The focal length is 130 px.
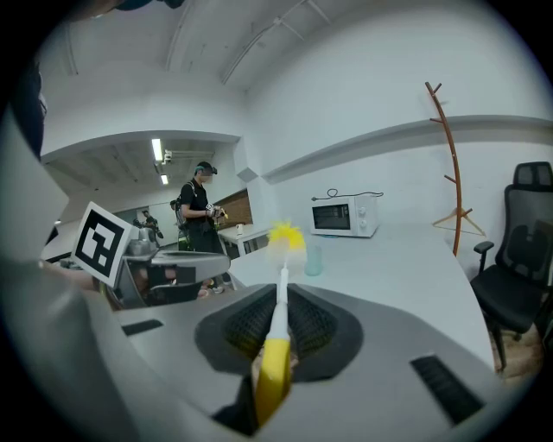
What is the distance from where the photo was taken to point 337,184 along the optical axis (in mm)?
1181

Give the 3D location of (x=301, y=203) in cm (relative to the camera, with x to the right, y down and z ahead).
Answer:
(25.1, -19.9, 154.3)

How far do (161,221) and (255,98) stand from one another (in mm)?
5428

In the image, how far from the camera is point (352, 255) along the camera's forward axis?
0.534 meters

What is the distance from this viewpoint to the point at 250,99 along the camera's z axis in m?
1.652

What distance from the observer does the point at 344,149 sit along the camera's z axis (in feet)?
3.477

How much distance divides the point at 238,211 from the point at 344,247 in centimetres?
254.9

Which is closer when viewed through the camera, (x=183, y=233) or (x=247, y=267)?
(x=247, y=267)

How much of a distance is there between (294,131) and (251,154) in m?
0.715

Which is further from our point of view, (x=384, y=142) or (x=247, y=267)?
(x=384, y=142)

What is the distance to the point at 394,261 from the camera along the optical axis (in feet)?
1.279

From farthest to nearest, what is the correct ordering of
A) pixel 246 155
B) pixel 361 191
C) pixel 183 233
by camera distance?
pixel 246 155
pixel 183 233
pixel 361 191

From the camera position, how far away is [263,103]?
57.97 inches

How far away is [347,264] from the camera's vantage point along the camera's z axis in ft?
1.538

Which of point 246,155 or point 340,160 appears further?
point 246,155

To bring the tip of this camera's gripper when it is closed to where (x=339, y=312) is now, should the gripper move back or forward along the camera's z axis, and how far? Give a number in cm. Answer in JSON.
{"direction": "back", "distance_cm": 4.8}

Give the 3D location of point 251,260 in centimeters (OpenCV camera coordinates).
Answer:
(-15.2, 21.8, 67.8)

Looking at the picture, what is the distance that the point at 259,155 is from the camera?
5.652ft

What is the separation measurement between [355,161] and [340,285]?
1085 mm

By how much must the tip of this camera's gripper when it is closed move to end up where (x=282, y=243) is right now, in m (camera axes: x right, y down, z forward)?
(0.011, -0.021, 0.070)

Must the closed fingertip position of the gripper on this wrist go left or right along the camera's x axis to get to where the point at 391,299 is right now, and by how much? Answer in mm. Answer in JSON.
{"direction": "right", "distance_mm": 292}

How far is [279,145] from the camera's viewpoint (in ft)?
4.699

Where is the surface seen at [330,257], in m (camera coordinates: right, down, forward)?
(0.227, 0.171, 0.557)

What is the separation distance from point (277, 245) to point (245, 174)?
1.875 meters

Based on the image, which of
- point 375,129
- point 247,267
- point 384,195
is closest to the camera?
point 247,267

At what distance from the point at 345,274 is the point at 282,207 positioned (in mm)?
1445

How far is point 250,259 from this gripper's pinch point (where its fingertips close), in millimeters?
632
